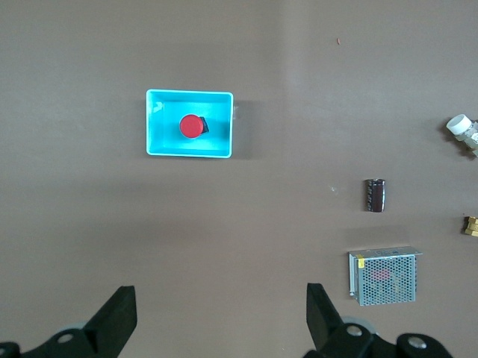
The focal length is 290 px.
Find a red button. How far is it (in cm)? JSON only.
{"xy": [191, 126], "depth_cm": 47.4}
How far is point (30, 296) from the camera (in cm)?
60.3
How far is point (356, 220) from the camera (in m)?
0.576
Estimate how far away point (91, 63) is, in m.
0.536
